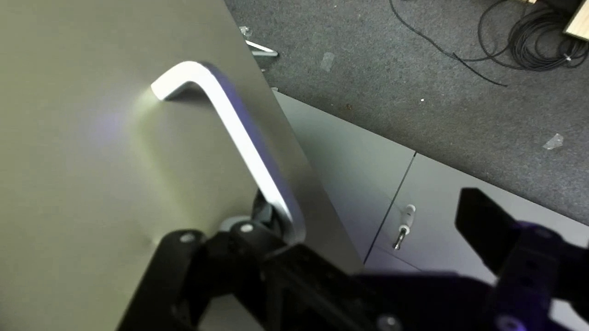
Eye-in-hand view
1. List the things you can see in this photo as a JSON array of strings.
["metal bar handle", "flat metallic panel", "black gripper", "light grey cabinet panels", "small knob or latch", "grey carpet", "black cable"]
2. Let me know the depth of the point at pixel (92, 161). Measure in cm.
Depth: 13.7 centimeters.
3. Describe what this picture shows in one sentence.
A black gripper is at a silver bar handle on a metallic panel, with light grey cabinet panels, a grey carpet and a coiled black cable beyond it.
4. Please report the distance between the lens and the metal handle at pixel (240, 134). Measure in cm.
About 14.0 centimeters.
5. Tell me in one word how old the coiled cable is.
Unknown
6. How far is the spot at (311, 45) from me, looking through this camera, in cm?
Roughly 135.3 centimeters from the viewpoint.
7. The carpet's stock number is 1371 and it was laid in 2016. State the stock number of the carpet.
Stock number 1371
